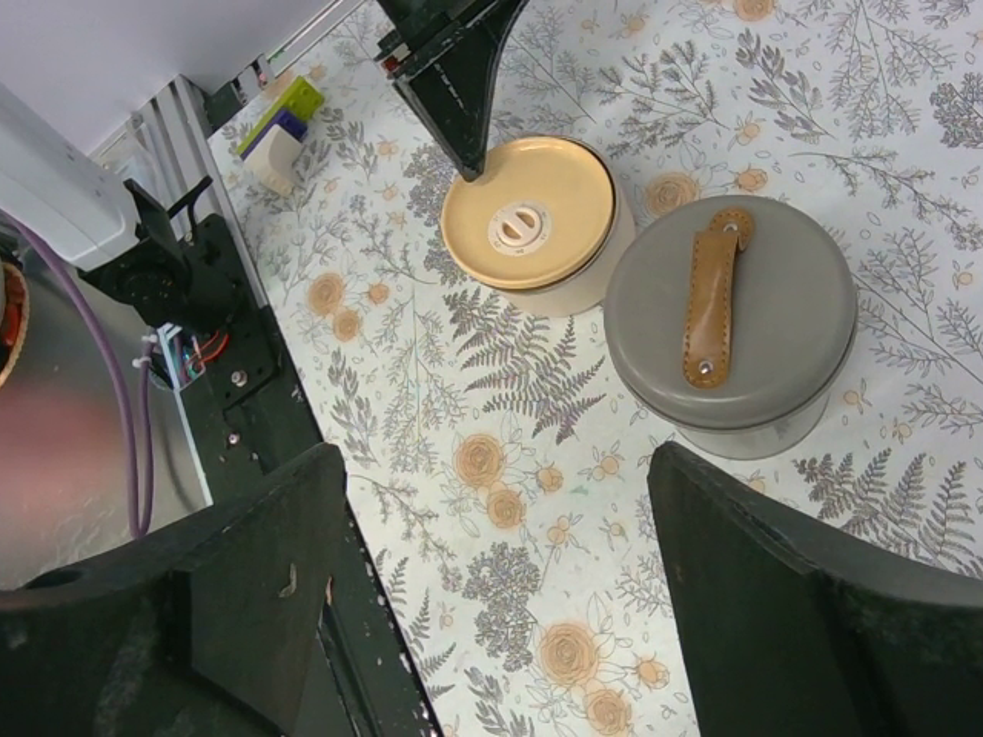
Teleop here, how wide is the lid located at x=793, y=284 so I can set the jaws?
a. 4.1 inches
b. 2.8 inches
a
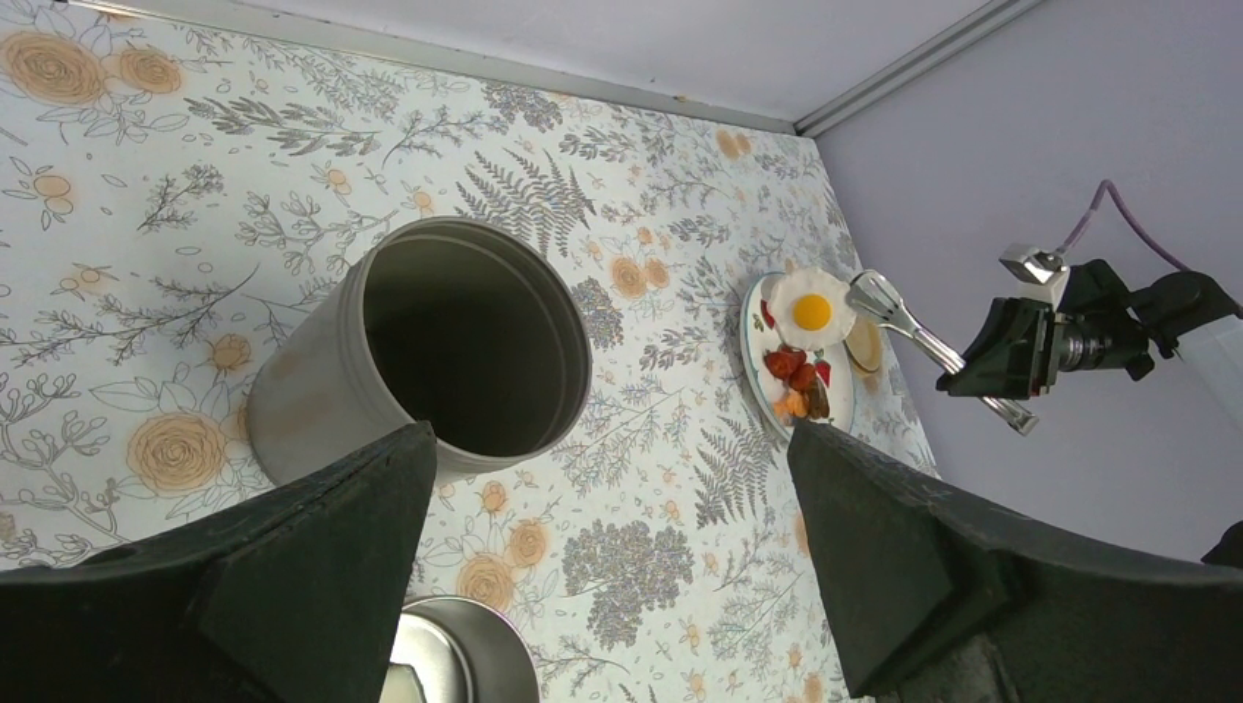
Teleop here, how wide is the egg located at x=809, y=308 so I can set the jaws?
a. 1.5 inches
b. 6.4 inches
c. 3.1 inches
c
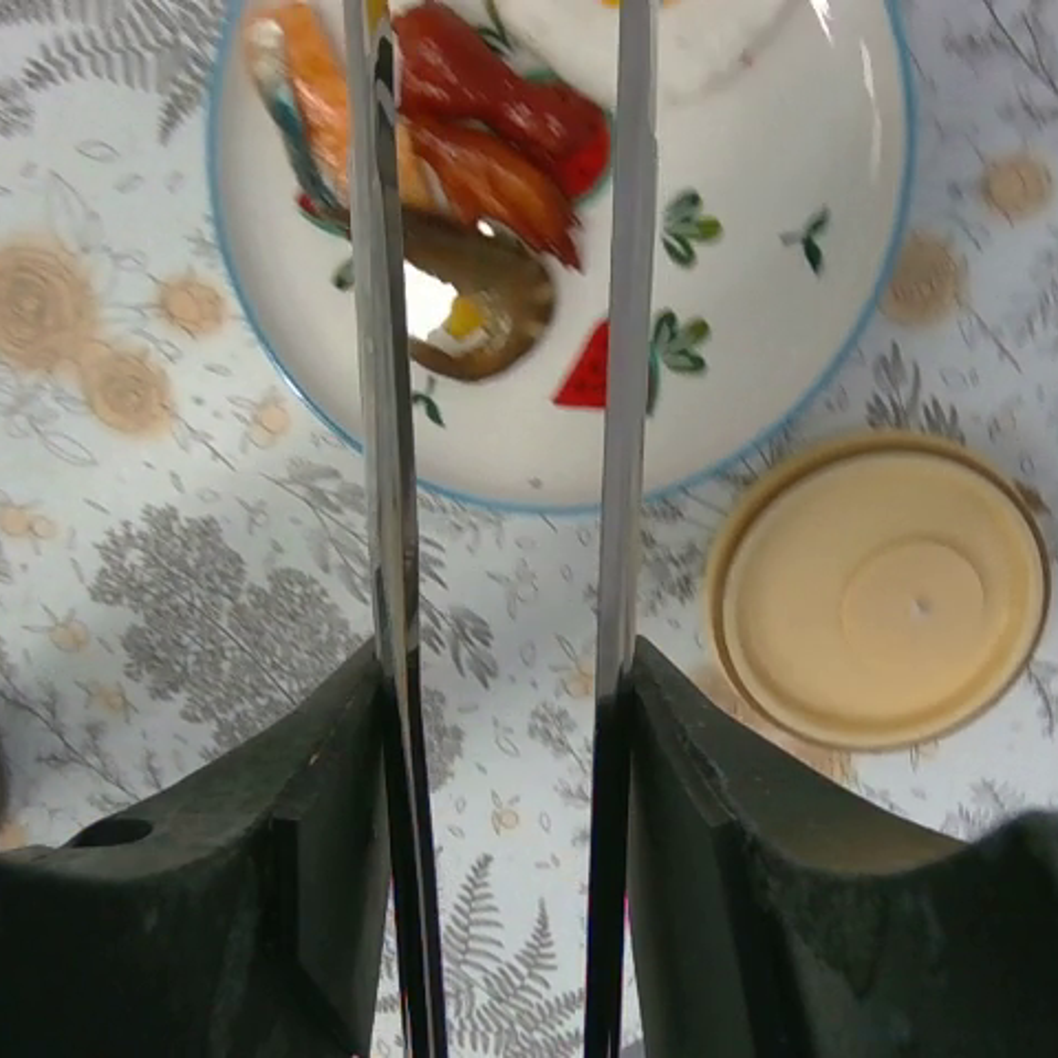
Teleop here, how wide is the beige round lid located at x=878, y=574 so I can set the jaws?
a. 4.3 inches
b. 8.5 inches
a
